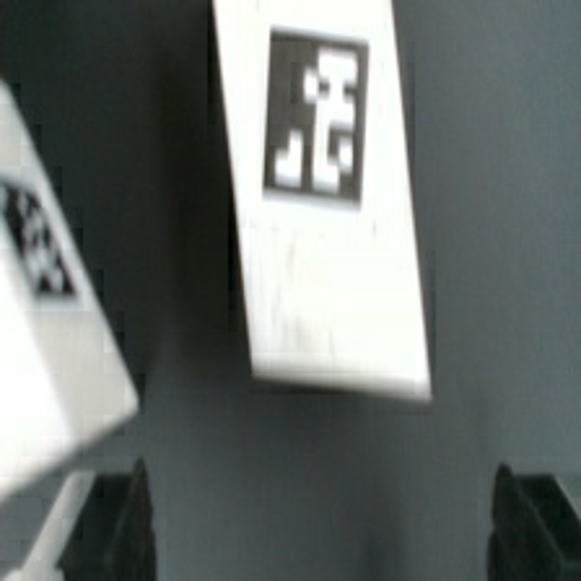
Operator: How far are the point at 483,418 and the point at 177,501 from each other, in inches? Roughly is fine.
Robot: 3 in
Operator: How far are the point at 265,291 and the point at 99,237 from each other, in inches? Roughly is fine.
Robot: 2 in
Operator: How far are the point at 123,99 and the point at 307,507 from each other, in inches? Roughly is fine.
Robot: 3 in
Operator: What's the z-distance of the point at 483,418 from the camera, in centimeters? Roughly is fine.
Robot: 12 cm
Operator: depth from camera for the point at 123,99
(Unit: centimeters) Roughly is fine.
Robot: 12 cm
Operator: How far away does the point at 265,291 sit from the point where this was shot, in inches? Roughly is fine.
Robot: 3 in
